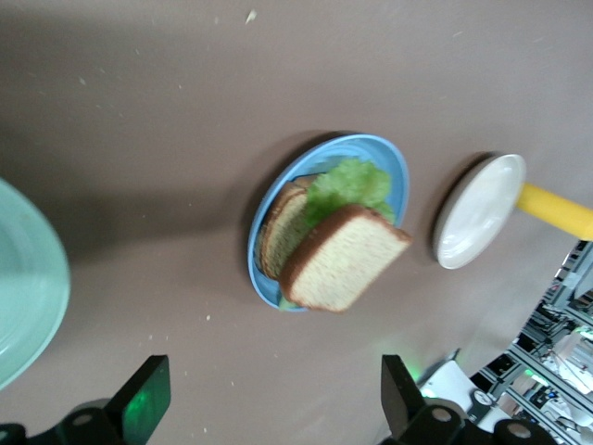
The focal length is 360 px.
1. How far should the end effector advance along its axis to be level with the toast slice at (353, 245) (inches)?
I'd say 6 inches.
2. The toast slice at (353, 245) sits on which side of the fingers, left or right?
For the toast slice at (353, 245), it's right.
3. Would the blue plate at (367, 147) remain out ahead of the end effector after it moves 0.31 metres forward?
no
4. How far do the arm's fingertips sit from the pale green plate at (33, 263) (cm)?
My estimate: 17 centimetres.
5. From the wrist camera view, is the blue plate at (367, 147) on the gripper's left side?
no
